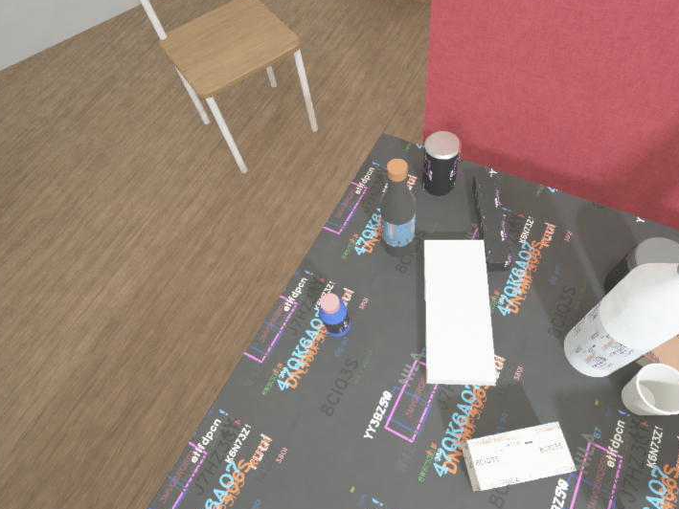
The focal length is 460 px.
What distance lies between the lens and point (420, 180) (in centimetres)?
94.0

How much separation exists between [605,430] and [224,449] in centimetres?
59.6

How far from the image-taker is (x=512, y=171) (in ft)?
4.313

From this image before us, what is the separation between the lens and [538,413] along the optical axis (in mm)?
703

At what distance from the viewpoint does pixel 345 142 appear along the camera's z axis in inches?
81.69

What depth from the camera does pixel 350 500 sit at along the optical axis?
2.232 ft

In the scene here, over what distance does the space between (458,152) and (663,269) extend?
1.307 feet

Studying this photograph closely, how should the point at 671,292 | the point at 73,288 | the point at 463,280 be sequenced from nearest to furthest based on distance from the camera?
the point at 671,292 < the point at 463,280 < the point at 73,288

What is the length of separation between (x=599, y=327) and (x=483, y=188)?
1.161 ft

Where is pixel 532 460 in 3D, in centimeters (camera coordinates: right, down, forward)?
(26.3, 28.0, 60.7)

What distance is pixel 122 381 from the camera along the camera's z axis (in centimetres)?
166.7

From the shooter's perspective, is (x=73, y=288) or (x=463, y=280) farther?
(x=73, y=288)

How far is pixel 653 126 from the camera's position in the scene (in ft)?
3.228

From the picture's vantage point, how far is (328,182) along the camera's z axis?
1.979m

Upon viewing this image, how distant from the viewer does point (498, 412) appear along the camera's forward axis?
71.2cm

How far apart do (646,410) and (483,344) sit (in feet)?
0.795

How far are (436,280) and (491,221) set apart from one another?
15.8 centimetres

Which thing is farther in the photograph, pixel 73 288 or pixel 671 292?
pixel 73 288

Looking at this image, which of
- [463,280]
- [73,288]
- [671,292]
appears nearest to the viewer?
[671,292]

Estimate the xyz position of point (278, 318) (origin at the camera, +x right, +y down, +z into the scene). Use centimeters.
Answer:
(-11.0, 11.6, 83.4)

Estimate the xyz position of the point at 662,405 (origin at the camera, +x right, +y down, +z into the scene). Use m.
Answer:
(0.485, 0.226, 0.666)

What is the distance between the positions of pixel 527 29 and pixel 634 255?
1.796 ft
